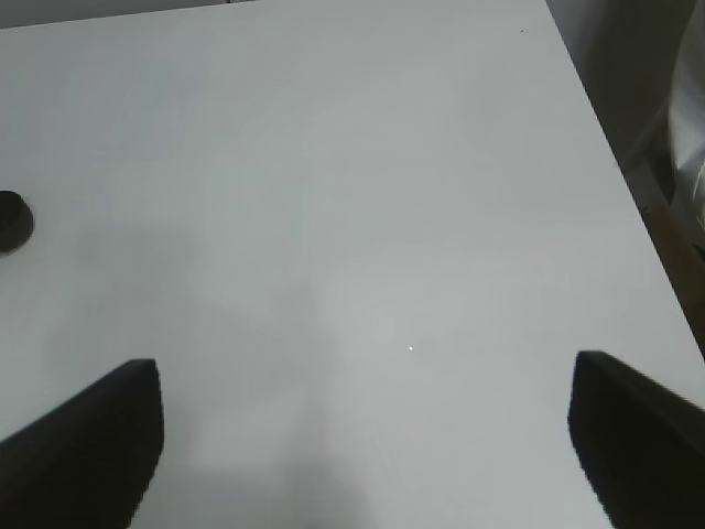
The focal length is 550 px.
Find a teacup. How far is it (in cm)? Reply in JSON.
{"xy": [11, 220], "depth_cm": 46.2}
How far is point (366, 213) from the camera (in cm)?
47.6
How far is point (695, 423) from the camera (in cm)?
8.6
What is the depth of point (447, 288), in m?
0.43
